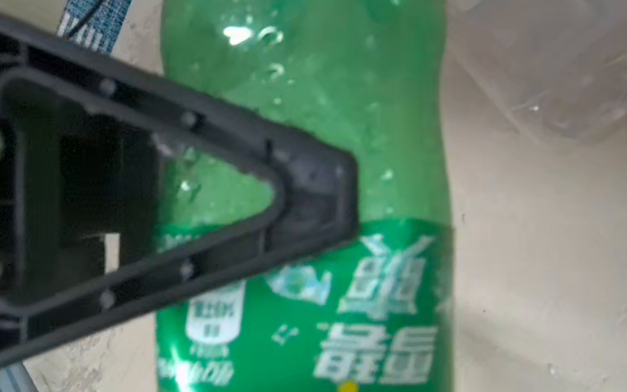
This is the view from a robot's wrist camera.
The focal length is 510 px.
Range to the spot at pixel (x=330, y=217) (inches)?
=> 3.6in
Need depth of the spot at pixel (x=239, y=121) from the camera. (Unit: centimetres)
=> 8.9cm
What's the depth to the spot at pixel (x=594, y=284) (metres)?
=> 0.255m
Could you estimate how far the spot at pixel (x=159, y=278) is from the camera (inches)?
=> 3.5in
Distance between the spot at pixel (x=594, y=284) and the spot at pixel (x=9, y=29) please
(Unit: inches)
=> 10.0in
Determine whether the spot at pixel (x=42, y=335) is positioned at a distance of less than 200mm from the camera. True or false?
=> true
